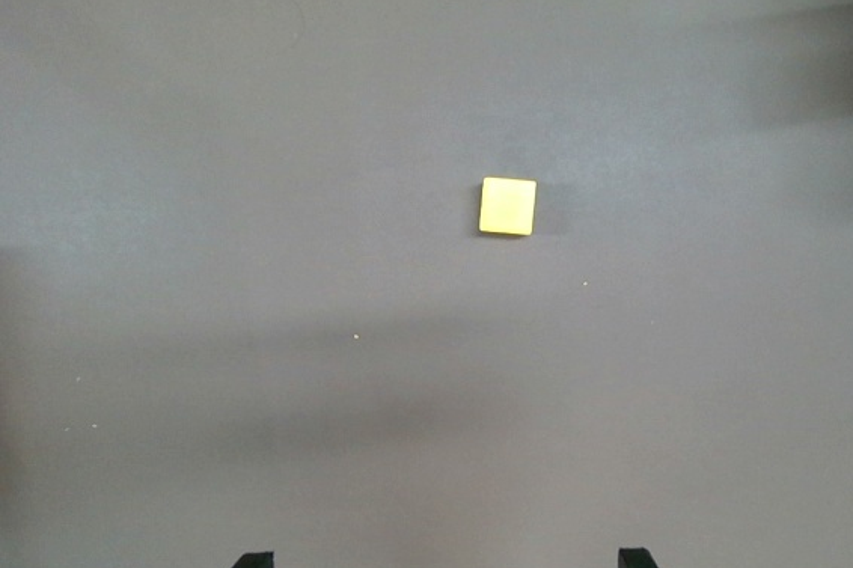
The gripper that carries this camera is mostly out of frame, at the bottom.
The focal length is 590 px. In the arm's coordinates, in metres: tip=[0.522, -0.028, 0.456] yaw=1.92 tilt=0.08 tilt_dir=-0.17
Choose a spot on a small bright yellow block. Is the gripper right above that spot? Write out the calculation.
Small bright yellow block: pixel (507, 196)
Where the gripper would land: (488, 324)
Gap right in the picture: about 0.019 m
Gap up in the picture: about 0.126 m
Picture right, in the arm's axes = (cos(yaw), sin(yaw)) = (cos(1.92), sin(1.92)) = (-0.342, 0.940)
Picture up, in the arm's axes = (-sin(yaw), cos(yaw)) = (-0.940, -0.342)
Move = gap right * picture right + gap up * picture up = 0.019 * (-0.342, 0.940) + 0.126 * (-0.940, -0.342) = (-0.125, -0.025) m
New position = tip + move = (0.522, -0.028) + (-0.125, -0.025) = (0.397, -0.053) m
Distance to move = sqrt((-0.125)^2 + (-0.025)^2) = 0.127 m
Lined up (within 0.02 m)? 0.127 >= 0.02, so no
